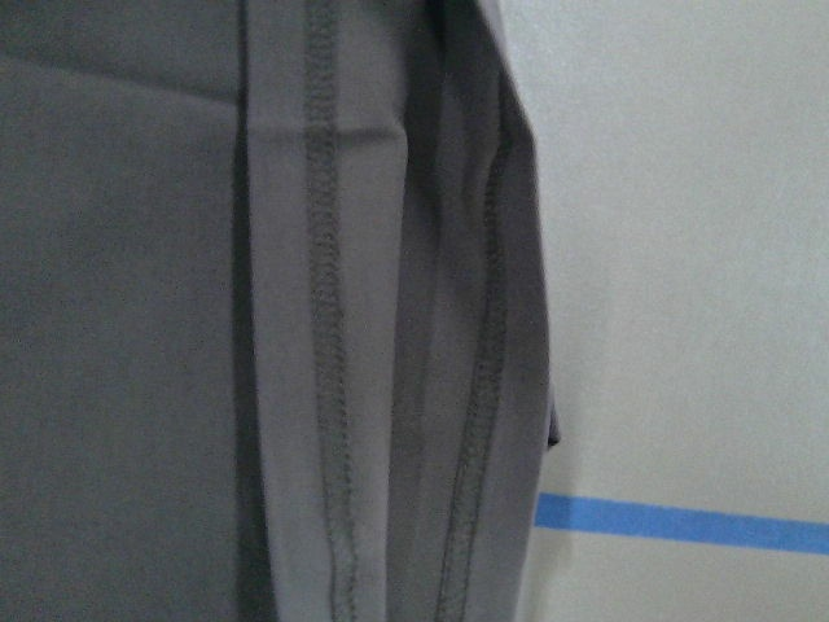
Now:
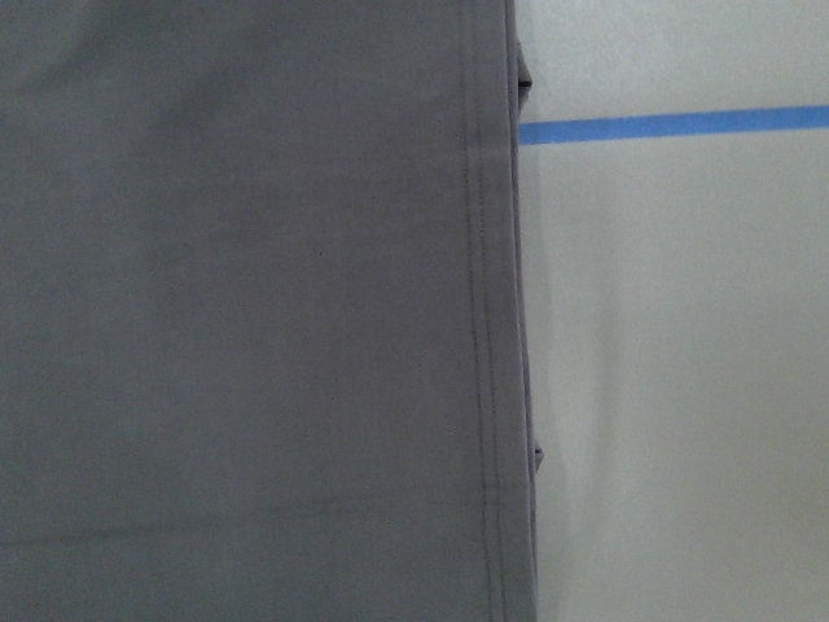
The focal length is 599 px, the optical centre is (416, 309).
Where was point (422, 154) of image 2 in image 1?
[366, 533]
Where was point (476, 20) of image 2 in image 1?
[497, 320]
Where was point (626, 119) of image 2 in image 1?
[668, 513]
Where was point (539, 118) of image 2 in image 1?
[554, 489]
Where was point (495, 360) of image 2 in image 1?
out of view
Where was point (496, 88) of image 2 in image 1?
[510, 444]
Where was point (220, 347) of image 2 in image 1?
out of view
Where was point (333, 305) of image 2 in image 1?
out of view
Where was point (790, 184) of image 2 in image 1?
out of view
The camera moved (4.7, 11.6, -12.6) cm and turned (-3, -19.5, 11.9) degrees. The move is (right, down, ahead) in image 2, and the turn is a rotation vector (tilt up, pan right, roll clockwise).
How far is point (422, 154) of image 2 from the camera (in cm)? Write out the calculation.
Same point in image 1: (366, 533)
Lens distortion: small
Corrected for the turn = (366, 533) rotated by (3, 19.5, -11.9) degrees = (617, 491)
Disparity in y = 491 - 154 = 337 px
Pixels from centre = 491 - 309 = 182 px
Depth = (focal length × move down - pixels from centre × move ahead) / disparity = (599 × 11.6 - 182 × (-12.6)) / 337 = (6948.4 - (-2293.2)) / 337 = 9241.6 / 337 = 27.4 cm
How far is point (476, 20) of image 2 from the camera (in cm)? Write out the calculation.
Same point in image 1: (497, 320)
Lens distortion: small
Corrected for the turn = (497, 320) rotated by (3, 19.5, -11.9) degrees = (720, 246)
Disparity in x = 720 - 476 = 244 px
Pixels from centre = 720 - 416 = 304 px
Depth = (focal length × move right - pixels from centre × move ahead) / disparity = (599 × 4.7 - 304 × (-12.6)) / 244 = (2815.3 - (-3830.4)) / 244 = 6645.7 / 244 = 27.2 cm
